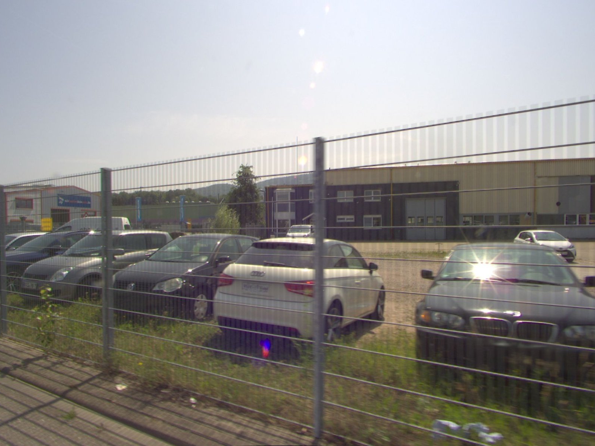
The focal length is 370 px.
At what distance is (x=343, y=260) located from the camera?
2526mm

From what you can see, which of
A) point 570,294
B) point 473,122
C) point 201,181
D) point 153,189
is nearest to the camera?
point 473,122

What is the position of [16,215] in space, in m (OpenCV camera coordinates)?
(-3.76, -0.10, 4.72)

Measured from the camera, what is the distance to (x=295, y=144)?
269cm

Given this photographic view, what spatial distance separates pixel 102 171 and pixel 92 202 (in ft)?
249

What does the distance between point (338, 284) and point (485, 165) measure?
42846 mm

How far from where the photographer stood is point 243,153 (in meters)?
2.92

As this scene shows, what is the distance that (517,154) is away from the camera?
2.02m

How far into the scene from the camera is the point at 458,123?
7.18 feet

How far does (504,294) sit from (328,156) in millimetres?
2375

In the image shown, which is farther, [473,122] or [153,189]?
[153,189]

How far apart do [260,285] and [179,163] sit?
189 cm

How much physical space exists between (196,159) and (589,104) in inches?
104

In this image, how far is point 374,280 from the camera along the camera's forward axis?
20.7 ft

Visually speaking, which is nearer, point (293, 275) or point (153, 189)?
point (153, 189)

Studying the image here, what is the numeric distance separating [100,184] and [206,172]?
1.56 meters

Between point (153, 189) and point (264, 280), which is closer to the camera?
point (153, 189)

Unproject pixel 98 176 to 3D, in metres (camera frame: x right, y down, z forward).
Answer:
(-2.17, -0.49, 3.89)

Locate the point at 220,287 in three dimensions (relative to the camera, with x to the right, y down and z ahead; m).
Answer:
(-1.04, 0.83, 4.85)

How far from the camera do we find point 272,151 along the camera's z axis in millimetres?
2850

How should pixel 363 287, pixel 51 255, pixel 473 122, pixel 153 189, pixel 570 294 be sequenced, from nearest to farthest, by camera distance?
pixel 473 122 → pixel 153 189 → pixel 570 294 → pixel 51 255 → pixel 363 287

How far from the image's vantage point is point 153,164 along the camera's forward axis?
3.46 meters

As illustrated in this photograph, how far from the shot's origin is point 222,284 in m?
4.92
